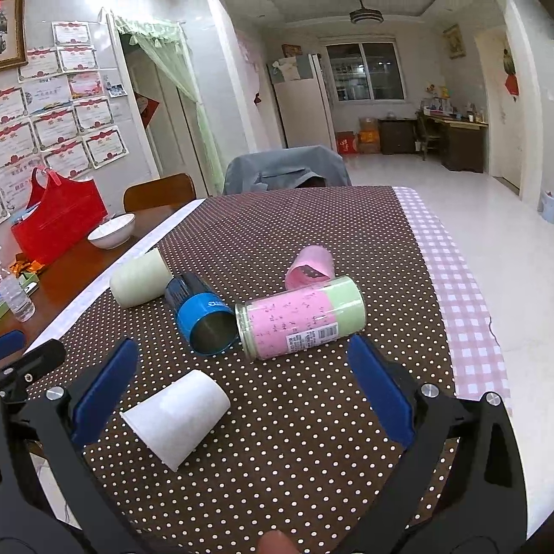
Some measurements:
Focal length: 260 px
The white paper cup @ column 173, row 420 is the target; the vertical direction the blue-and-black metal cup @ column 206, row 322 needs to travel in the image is down.
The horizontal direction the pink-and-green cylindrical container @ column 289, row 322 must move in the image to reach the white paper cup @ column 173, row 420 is left.
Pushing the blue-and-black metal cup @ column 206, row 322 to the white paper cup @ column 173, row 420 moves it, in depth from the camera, closer
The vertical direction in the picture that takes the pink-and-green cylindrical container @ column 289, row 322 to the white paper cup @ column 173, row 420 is down.
